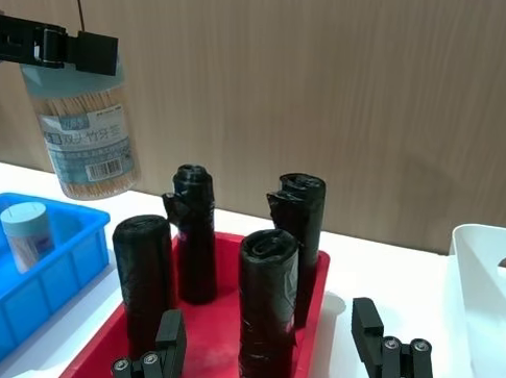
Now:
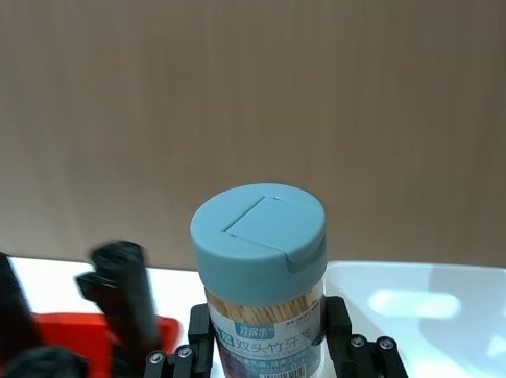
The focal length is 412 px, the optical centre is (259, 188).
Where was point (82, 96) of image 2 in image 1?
[255, 60]
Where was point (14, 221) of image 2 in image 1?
[164, 163]
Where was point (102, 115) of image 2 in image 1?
[268, 78]
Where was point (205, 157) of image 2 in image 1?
[351, 126]
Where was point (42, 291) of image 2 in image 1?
hidden
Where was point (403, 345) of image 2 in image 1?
out of view
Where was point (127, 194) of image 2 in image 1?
[272, 151]
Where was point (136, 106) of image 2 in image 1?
[300, 74]
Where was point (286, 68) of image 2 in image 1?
[447, 53]
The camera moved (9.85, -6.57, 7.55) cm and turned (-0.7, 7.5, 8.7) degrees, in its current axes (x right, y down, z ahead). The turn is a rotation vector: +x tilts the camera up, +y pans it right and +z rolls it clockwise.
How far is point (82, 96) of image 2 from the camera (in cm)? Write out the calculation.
In image 1: (255, 60)
Lens distortion: small
With the camera's turn undone = (255, 60) rotated by (0.7, -7.5, -8.7) degrees = (181, 59)
Disparity in x = 181 - 82 = 99 px
Pixels from centre = 181 - 259 = -78 px
Depth = (focal length · move right - pixels from centre · move ahead) / disparity = (412 · 9.85 - (-78) · 7.55) / 99 = (4058.2 - (-588.9)) / 99 = 4647.1 / 99 = 46.9 cm
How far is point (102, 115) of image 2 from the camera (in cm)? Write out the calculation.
In image 1: (268, 78)
Lens distortion: small
With the camera's turn undone = (268, 78) rotated by (0.7, -7.5, -8.7) degrees = (197, 76)
Disparity in x = 197 - 102 = 95 px
Pixels from centre = 197 - 259 = -62 px
Depth = (focal length · move right - pixels from centre · move ahead) / disparity = (412 · 9.85 - (-62) · 7.55) / 95 = (4058.2 - (-468.1)) / 95 = 4526.3 / 95 = 47.6 cm
